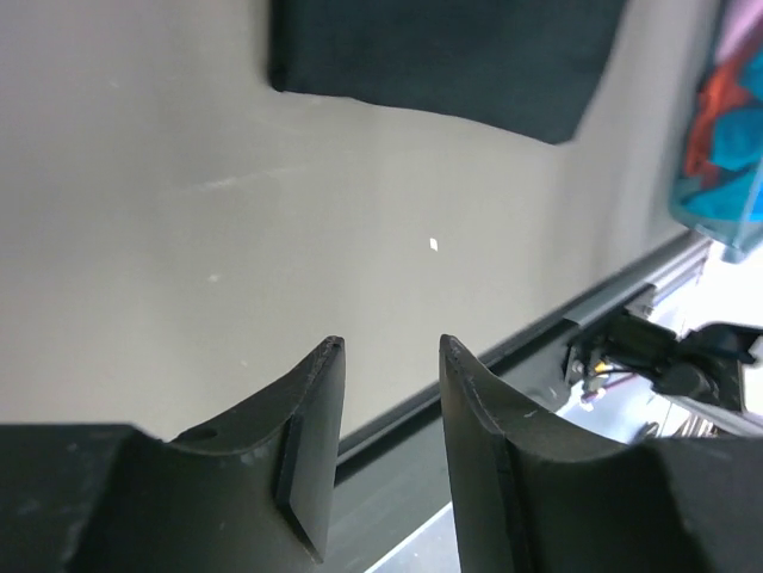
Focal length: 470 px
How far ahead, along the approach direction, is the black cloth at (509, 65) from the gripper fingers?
Roughly 7.2 inches.
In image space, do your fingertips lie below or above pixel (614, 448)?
Above.
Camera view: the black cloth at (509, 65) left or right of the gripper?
Right.
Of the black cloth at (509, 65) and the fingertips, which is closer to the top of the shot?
The black cloth at (509, 65).
